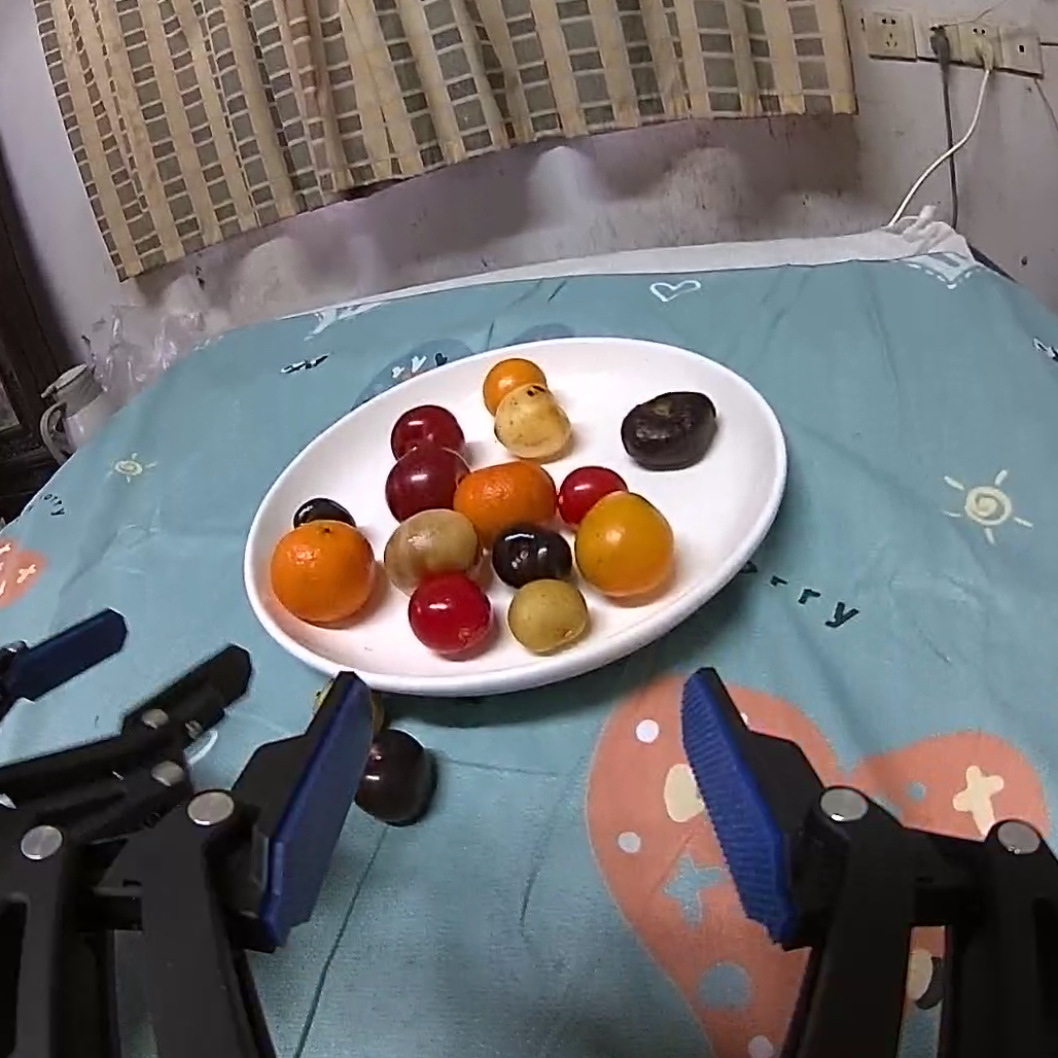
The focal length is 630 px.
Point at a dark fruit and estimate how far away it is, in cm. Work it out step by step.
Position in the image: (668, 432)
Edges: (620, 433), (715, 428)
Size in pixels = sqrt((715 - 620)**2 + (433 - 428)**2) = 95 px
Physical size ~ 4.6 cm
Depth = focal length * physical size / size in pixels = 630 * 4.6 / 95 = 30.5 cm
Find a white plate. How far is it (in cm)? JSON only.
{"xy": [719, 506], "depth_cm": 26.8}
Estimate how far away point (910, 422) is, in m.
0.279
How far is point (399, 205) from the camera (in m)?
1.031
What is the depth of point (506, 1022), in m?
0.133
